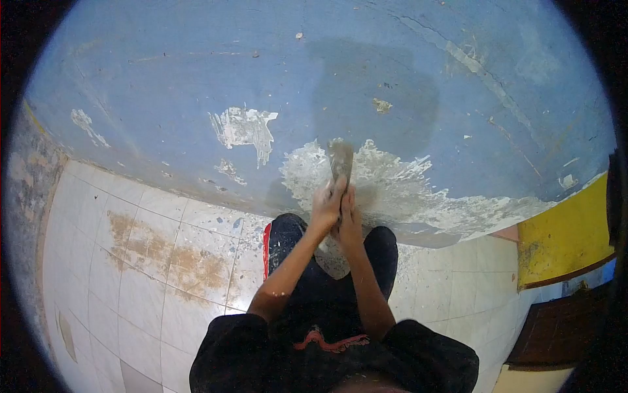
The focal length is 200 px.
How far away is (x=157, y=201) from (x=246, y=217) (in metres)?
0.511

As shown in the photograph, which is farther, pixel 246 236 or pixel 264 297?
pixel 246 236

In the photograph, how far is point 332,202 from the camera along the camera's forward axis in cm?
39.3

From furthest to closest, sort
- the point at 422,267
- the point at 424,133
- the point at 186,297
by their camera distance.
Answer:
the point at 422,267
the point at 186,297
the point at 424,133

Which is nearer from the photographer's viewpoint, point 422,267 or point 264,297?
point 264,297

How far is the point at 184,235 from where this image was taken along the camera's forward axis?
772 mm

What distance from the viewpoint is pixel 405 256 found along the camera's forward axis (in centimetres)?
96.0

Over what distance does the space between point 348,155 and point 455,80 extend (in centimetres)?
23.5

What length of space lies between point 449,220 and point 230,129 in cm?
72.9

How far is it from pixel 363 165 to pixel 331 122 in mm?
139

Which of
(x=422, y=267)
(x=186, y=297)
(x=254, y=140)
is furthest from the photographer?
(x=422, y=267)

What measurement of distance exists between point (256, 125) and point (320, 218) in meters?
0.218

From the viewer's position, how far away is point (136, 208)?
2.465 feet

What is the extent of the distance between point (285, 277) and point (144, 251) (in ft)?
2.699

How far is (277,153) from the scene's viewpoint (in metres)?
0.428

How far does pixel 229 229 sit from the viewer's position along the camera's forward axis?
0.830 m

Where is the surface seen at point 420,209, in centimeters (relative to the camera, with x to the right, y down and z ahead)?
(32.9, 3.0, 57.1)

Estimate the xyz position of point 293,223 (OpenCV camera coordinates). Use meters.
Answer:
(-0.076, 0.081, 0.699)

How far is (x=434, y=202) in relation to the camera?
0.508 metres

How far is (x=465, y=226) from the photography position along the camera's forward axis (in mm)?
629

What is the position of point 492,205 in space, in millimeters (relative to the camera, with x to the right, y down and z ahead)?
(551, 16, 444)

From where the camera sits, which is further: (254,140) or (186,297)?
(186,297)

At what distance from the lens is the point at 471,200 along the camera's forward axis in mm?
451
